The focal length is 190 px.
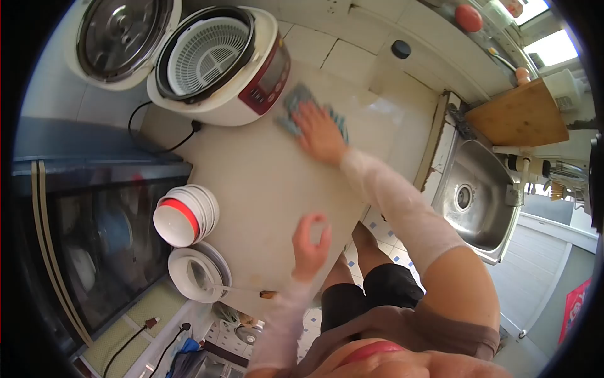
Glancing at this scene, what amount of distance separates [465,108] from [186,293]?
1.050 meters

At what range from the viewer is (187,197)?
14.61 inches

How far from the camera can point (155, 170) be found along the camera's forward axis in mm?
313

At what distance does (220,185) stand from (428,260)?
507 mm

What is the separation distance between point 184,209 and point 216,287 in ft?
0.909

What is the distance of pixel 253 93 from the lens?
1.023ft

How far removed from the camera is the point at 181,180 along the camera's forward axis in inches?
17.28

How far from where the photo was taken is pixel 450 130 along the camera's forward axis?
428 mm

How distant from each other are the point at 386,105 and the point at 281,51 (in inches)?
12.37

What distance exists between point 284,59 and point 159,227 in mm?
489

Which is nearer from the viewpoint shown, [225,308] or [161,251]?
[161,251]

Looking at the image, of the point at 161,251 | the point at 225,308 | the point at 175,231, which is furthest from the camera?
the point at 225,308

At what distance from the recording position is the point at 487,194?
59.6 cm

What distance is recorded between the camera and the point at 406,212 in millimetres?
315

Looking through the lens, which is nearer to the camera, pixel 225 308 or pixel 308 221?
pixel 308 221

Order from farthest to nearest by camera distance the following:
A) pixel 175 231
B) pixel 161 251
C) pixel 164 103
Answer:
1. pixel 161 251
2. pixel 175 231
3. pixel 164 103

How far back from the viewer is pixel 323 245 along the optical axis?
1.144ft

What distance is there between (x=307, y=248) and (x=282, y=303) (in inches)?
5.42

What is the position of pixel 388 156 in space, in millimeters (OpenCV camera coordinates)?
(215, -85, 491)

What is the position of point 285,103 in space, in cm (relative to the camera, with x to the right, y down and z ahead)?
(-5.9, -21.5, 46.1)

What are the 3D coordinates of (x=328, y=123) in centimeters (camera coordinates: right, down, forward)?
(4.7, -15.5, 45.0)

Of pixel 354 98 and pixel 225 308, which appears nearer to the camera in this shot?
pixel 354 98

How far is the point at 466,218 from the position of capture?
1.967 ft
